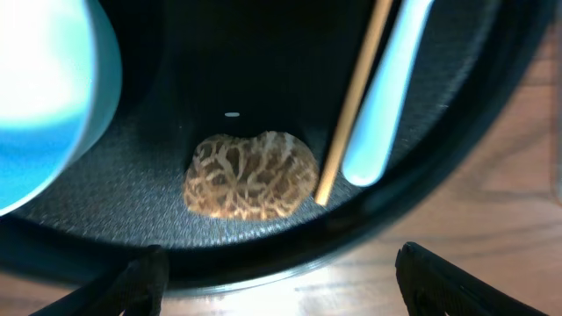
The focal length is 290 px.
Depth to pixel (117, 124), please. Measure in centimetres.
approx. 13.6 centimetres
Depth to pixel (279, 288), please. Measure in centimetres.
approx. 16.6 centimetres
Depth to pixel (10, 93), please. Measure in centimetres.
approx. 12.7 centimetres
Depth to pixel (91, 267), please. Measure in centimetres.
approx. 13.9 centimetres
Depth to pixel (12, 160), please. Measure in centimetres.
approx. 12.4 centimetres
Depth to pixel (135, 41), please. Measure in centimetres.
approx. 13.0 centimetres
